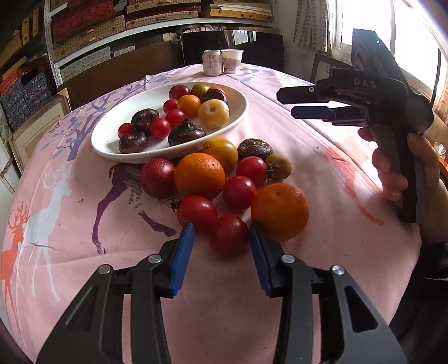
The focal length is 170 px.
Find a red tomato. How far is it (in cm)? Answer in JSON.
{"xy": [228, 234], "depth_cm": 11.4}
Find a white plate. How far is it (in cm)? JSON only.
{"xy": [114, 145], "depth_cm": 22.2}
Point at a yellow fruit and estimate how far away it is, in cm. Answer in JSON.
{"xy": [212, 109], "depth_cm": 21.6}
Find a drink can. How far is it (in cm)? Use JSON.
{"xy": [212, 62], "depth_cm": 44.4}
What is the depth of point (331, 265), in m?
0.109
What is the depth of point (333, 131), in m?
0.243
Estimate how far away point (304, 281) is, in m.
0.058
